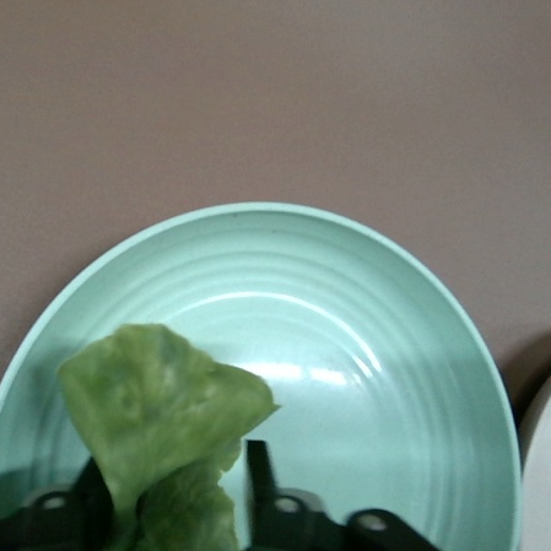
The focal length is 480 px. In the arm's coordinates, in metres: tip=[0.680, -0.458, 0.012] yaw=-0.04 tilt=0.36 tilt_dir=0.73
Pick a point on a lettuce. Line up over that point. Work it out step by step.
Lettuce: pixel (161, 414)
Spot straight below the gripper: (182, 479)
Offset right in the image ~ -0.013 m
Offset up in the image ~ 0.025 m
Image right, in the arm's axes = (cos(yaw), sin(yaw)) = (cos(-0.04), sin(-0.04)) = (0.999, -0.040)
Image up, in the arm's axes = (-sin(yaw), cos(yaw)) = (0.040, 0.999)
Move = offset right * image right + offset up * image up = -0.013 * (0.999, -0.040) + 0.025 * (0.040, 0.999) = (-0.012, 0.025) m
New position = tip + move = (0.680, -0.458) + (-0.012, 0.025) = (0.668, -0.433) m
Distance to move = sqrt((-0.012)**2 + 0.025**2) = 0.028 m
Already lined up (within 0.02 m)? 0.028 >= 0.02, so no
